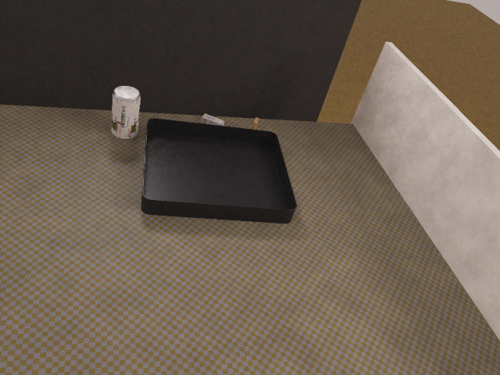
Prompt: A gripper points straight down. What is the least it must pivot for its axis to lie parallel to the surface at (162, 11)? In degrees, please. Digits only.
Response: 0

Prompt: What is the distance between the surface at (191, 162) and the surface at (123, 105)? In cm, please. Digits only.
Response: 21.3

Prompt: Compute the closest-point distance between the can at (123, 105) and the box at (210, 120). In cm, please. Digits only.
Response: 19.1

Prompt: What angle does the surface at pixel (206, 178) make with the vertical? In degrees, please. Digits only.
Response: 90

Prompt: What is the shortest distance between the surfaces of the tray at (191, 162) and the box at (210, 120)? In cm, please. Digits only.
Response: 4.8

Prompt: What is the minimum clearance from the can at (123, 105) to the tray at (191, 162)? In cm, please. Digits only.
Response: 2.1

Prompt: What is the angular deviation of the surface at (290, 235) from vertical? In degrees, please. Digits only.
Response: 90

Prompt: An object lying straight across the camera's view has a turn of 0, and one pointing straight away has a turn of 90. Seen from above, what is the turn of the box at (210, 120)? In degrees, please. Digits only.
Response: 19

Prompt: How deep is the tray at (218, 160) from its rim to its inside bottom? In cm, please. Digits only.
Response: 4.3

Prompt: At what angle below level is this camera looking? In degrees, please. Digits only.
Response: 39

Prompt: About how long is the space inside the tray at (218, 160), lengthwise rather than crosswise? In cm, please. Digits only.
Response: 34.6

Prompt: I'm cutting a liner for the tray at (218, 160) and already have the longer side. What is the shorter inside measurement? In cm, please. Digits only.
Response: 30.6

